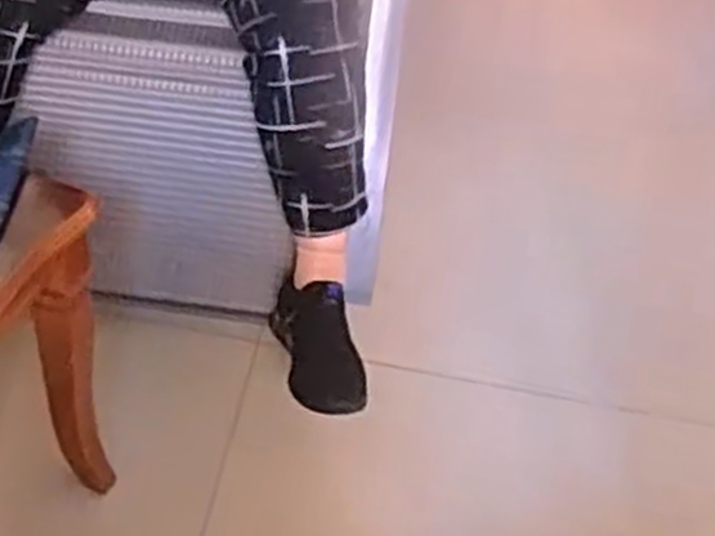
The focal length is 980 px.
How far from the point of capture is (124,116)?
1379 mm

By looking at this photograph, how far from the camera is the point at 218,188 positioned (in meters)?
1.481

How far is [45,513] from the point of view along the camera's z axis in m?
1.231

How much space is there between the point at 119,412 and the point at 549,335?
0.732m

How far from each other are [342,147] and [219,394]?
43.8 centimetres

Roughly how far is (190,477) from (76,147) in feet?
1.559

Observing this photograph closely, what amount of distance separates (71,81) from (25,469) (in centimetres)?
51.3

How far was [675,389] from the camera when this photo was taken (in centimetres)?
163.7

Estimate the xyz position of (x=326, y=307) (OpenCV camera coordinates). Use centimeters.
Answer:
(-4.2, 4.8, 127.8)

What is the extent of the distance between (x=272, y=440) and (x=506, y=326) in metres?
0.525

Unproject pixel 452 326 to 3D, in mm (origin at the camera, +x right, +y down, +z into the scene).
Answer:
(156, 95, 1709)

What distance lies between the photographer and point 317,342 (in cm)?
127.9

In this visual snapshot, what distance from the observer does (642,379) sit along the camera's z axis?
165.2 cm

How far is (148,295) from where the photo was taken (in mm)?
1484

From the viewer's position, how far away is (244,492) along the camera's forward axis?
1296mm

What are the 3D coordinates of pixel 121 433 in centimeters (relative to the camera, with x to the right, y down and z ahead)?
(-33.1, 22.9, 137.8)

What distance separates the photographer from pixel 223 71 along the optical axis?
1427 millimetres

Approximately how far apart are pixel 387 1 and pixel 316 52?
1.147 feet
